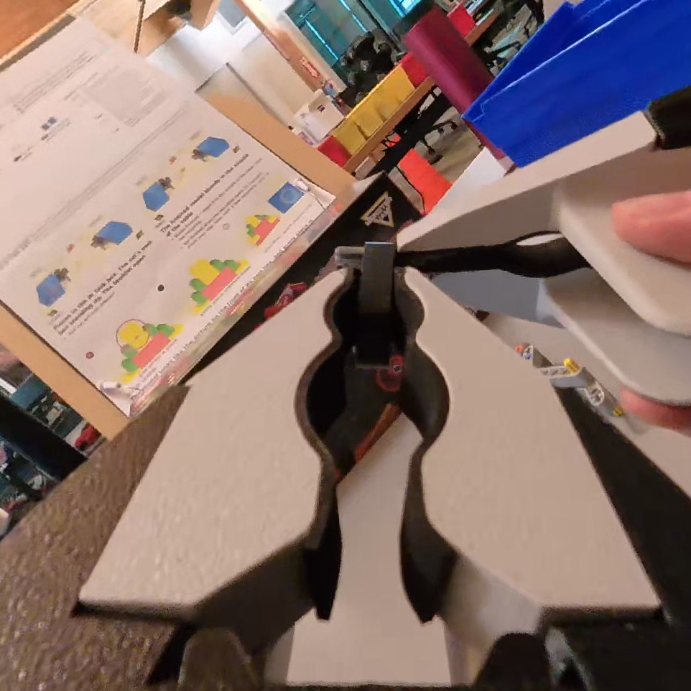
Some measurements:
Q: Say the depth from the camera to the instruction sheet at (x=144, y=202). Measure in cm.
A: Measured from the camera, the instruction sheet at (x=144, y=202) is 57.8 cm away.
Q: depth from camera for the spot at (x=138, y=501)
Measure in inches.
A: The spot at (x=138, y=501) sits 3.1 in from the camera.
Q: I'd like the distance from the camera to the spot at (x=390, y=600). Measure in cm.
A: Seen from the camera, the spot at (x=390, y=600) lies at a depth of 30.5 cm.
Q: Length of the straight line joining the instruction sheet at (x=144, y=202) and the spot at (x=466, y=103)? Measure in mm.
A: The distance separating the instruction sheet at (x=144, y=202) and the spot at (x=466, y=103) is roughly 427 mm.
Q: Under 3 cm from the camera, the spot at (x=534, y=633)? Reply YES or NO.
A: NO
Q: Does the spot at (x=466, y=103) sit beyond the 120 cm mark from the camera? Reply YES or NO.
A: NO
